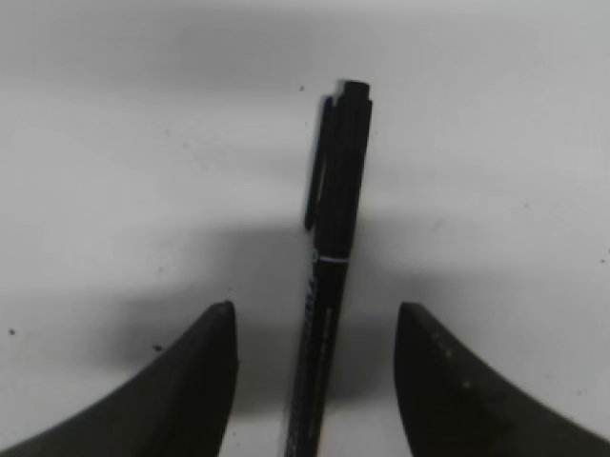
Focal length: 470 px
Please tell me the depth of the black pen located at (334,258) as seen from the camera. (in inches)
~5.2 in.
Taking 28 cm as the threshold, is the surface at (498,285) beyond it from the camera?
No.
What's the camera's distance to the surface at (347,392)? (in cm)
~13.7 cm.
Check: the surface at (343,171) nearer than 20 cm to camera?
Yes.
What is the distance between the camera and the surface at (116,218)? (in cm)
~12.9 cm.
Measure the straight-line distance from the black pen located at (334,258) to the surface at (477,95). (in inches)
~2.5 in.
